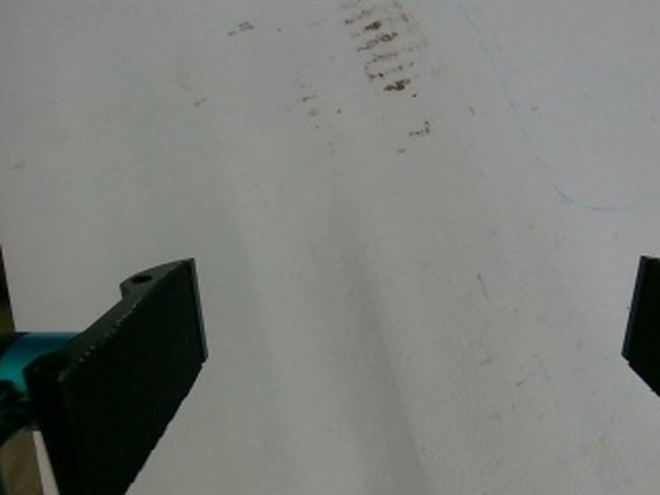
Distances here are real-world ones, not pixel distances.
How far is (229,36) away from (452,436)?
0.27 meters

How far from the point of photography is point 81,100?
275 mm

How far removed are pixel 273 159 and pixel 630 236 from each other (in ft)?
0.68

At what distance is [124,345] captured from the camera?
0.243ft

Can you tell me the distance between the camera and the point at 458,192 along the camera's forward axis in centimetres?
25.2

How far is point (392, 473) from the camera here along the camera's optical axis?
0.708 feet

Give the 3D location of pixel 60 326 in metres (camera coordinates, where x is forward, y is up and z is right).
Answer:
(0.241, -0.041, -0.138)

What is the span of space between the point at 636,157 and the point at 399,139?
143 millimetres

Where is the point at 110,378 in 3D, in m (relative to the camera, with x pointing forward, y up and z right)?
(0.070, -0.020, -0.033)

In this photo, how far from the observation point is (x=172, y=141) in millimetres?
266

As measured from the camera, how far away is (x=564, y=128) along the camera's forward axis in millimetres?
260

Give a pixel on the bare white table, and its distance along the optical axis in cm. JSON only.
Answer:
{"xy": [341, 155], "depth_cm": 26.0}

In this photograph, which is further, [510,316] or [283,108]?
[283,108]

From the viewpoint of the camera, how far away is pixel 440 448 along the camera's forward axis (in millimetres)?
218

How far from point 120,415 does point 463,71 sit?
268mm

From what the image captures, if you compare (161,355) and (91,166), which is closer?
(161,355)

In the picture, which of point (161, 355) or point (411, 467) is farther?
point (411, 467)

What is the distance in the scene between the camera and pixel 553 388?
8.78 inches
